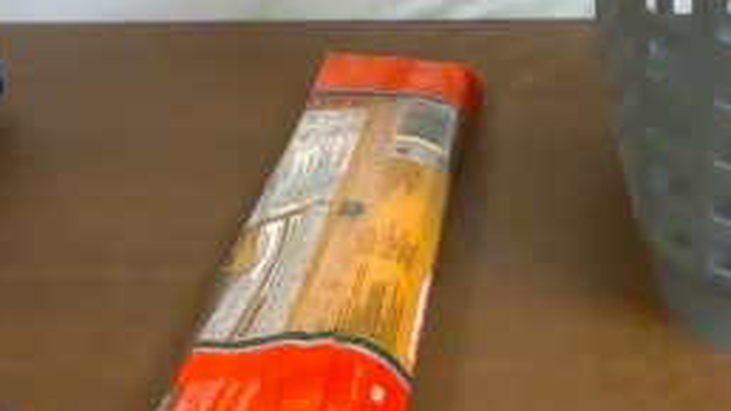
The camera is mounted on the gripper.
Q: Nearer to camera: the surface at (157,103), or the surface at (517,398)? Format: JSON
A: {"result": "surface at (517,398)"}
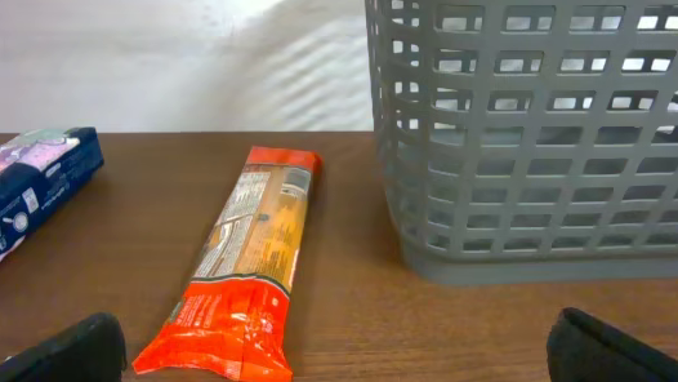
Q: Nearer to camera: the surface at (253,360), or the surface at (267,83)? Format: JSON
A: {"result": "surface at (253,360)"}
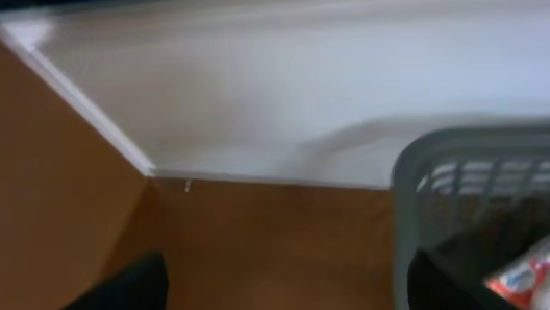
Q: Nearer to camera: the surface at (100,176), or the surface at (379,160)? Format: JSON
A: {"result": "surface at (379,160)"}
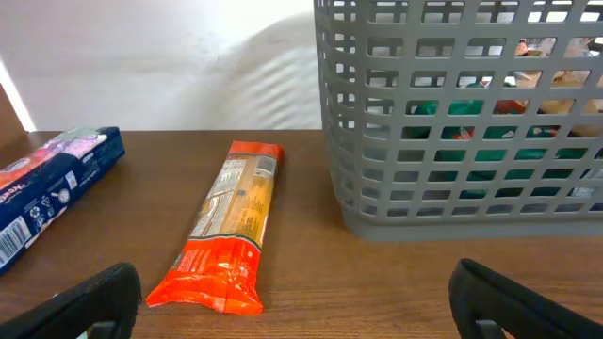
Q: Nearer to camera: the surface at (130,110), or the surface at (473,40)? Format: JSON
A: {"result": "surface at (473,40)"}
